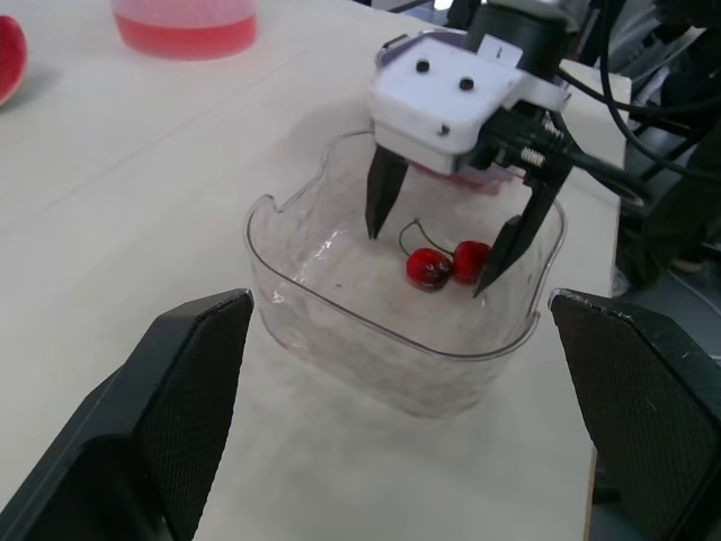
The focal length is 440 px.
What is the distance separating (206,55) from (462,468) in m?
0.503

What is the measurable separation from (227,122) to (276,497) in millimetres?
337

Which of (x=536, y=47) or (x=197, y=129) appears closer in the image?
(x=536, y=47)

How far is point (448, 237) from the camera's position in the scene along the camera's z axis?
0.331 metres

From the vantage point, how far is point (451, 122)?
0.151 metres

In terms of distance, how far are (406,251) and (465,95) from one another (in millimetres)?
169

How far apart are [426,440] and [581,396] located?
0.496ft

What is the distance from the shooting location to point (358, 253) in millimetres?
313

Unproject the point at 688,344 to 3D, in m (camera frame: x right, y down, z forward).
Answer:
(0.051, 0.011, 0.068)

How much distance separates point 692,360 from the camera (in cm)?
6.5

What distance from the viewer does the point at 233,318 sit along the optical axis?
8.9 cm

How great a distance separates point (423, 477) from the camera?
0.213 metres

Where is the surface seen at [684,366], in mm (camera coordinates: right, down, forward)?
(47, 14, 64)

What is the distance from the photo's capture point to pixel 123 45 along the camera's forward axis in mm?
512

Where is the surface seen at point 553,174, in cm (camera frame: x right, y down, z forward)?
(8.7, -4.4, 20.1)

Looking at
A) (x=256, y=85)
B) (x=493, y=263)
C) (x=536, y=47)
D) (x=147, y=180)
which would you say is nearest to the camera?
(x=536, y=47)

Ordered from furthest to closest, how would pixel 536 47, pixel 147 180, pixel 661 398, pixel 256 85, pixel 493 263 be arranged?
pixel 256 85 → pixel 147 180 → pixel 493 263 → pixel 536 47 → pixel 661 398

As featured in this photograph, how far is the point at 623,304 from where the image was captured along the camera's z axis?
81 mm

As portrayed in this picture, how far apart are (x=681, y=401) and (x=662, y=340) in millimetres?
11

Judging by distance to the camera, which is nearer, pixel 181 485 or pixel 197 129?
pixel 181 485

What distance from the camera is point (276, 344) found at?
0.821ft

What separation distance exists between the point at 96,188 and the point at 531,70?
308mm

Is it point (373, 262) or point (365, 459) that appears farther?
point (373, 262)
